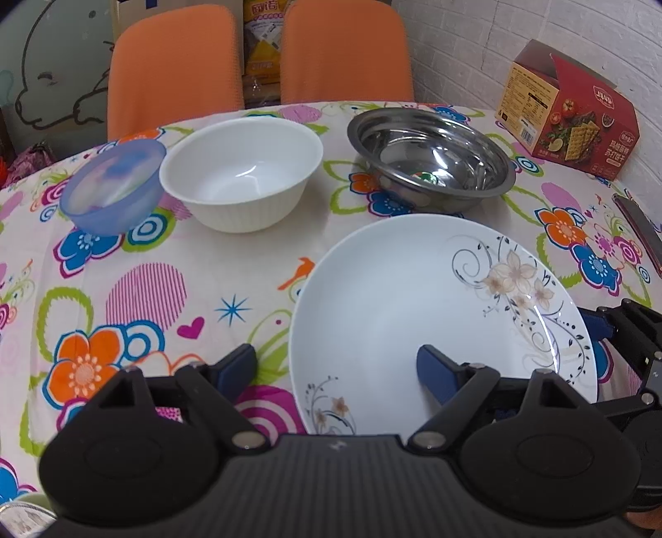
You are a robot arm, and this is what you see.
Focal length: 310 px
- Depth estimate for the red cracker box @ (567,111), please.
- 27.9 centimeters
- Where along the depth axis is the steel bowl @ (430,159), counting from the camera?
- 25.9 centimeters
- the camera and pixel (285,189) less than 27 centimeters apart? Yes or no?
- yes
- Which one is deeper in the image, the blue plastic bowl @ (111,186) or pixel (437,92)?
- pixel (437,92)
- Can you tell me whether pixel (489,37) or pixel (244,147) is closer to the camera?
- pixel (244,147)
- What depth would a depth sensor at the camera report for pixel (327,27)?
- 59.8 centimeters
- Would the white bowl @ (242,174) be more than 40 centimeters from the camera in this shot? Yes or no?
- no
